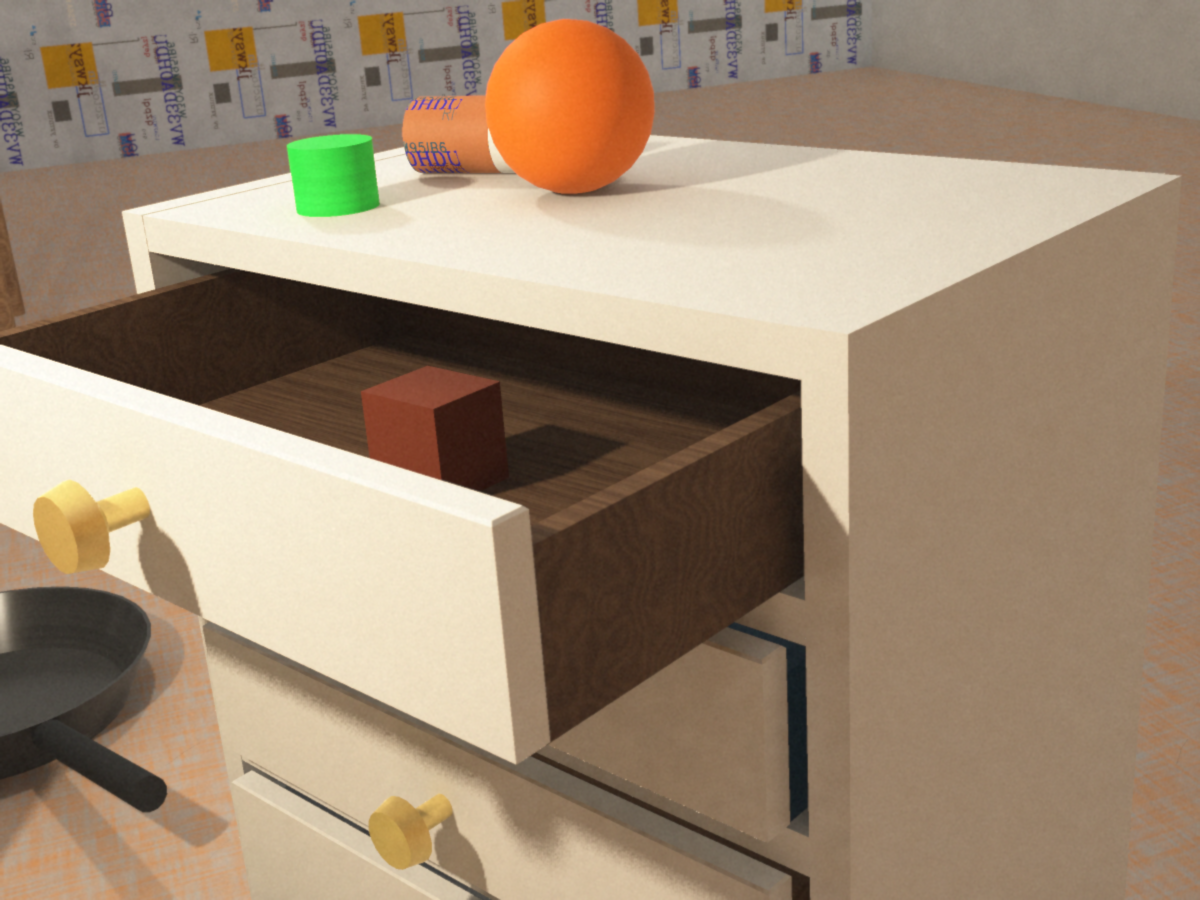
In this image, the depth of the cylinder near [333, 175] is roughly 22 inches.
The estimated depth of the ball near [570, 106] from the camera is 21 inches.
Comparing the block near [439, 426] and the point at [72, 484], the more distant object is the block near [439, 426].
The point at [39, 744] is at a depth of 38 inches.
The depth of the point at [912, 67] is 156 inches.
Looking through the camera, the point at [0, 574] is about 52 inches away.
Measured from the camera, the point at [61, 147] is 136 inches away.
A string stretched from the ball near [570, 106] to the cylinder near [333, 175] would measure 4 inches.
